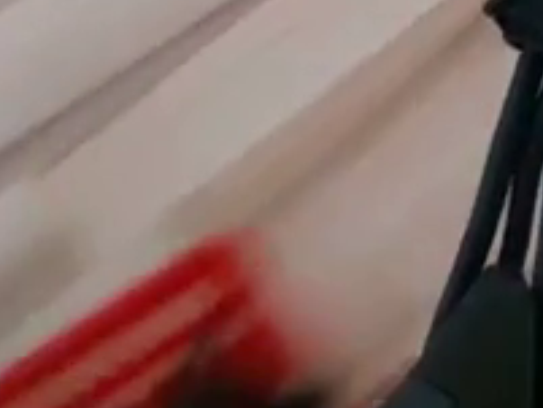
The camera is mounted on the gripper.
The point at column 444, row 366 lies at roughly 7.7 cm from the camera.
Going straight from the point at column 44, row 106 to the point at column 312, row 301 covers 12.6 cm.
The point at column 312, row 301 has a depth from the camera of 28.7 cm.
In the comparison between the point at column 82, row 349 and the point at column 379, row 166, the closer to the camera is the point at column 82, row 349.
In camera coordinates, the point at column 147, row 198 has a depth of 31.6 cm.
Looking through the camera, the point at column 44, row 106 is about 33.9 cm away.
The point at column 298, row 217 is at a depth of 29.6 cm.
